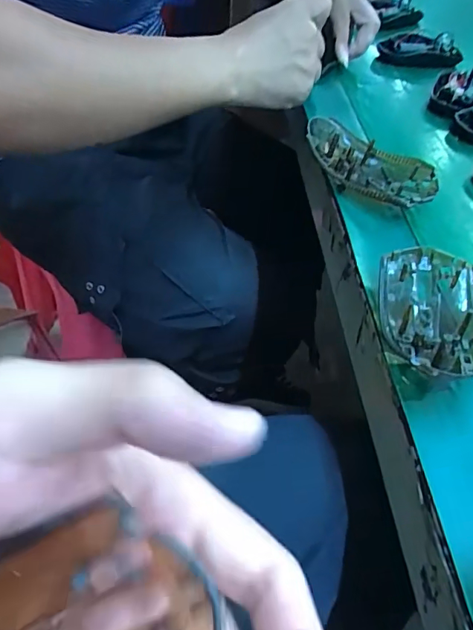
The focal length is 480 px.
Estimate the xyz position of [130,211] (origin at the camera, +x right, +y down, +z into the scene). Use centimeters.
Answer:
(-13.5, -13.2, 61.6)

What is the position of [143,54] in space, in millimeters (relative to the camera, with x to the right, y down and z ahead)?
(-74, -206, 382)

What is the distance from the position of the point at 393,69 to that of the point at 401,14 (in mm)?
171

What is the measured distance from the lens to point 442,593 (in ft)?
0.714

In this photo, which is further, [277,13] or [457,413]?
[277,13]

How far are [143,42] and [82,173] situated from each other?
0.736 ft

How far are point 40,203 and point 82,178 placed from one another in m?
0.085

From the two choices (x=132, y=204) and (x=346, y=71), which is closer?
(x=346, y=71)

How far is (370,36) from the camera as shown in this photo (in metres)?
0.532

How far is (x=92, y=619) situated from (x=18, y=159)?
0.558 m

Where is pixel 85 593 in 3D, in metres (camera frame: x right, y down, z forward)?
(-0.037, 0.068, 0.118)

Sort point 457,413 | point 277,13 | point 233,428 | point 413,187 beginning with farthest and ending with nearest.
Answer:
point 277,13
point 413,187
point 457,413
point 233,428

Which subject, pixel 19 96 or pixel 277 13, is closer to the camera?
pixel 19 96

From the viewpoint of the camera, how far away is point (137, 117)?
14.60 inches

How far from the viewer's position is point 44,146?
14.07 inches

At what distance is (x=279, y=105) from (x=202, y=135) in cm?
34.3

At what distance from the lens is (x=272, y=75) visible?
1.338ft

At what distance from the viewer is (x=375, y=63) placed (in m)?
0.575

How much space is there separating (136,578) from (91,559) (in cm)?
1.2

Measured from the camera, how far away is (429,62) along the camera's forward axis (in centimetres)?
56.4

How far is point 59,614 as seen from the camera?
11.9 centimetres

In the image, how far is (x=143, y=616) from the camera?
11.6 cm

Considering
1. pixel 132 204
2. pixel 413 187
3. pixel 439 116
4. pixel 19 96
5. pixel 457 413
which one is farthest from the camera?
pixel 132 204
